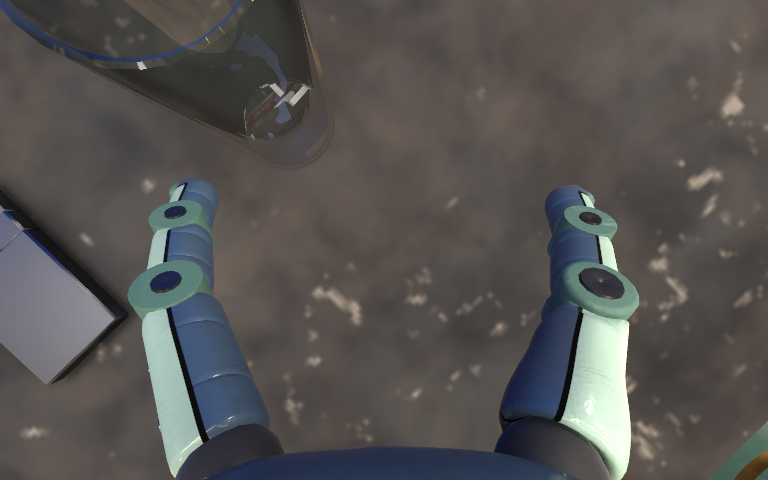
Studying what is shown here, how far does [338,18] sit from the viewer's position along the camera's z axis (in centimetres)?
17.8

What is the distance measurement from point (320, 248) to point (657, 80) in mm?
208

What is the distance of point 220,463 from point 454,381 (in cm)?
17.0

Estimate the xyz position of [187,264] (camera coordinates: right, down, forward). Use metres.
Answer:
(-0.036, 0.004, 0.061)

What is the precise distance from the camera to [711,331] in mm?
192

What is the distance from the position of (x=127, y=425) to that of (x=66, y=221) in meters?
0.114

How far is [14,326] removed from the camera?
168 mm

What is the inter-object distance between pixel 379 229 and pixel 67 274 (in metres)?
0.159

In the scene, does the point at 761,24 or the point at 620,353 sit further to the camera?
the point at 761,24

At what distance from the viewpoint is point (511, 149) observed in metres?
0.184

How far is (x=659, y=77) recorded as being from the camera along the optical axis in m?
0.186

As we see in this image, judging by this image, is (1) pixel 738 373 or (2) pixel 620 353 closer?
(2) pixel 620 353

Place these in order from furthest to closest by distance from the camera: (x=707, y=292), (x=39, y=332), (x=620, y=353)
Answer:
1. (x=707, y=292)
2. (x=39, y=332)
3. (x=620, y=353)

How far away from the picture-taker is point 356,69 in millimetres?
180

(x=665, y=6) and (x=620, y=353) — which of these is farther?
(x=665, y=6)

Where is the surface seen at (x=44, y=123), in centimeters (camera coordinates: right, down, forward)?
(-17.7, -6.1, 17.5)

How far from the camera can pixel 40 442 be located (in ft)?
0.592

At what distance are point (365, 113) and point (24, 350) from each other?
212 millimetres

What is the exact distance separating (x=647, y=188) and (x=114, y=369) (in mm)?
309

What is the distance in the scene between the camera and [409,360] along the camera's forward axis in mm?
186

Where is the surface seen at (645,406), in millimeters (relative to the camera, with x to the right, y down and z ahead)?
(150, 96, 193)

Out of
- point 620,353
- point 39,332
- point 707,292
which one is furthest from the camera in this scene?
point 707,292

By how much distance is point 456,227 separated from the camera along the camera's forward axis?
0.606 feet
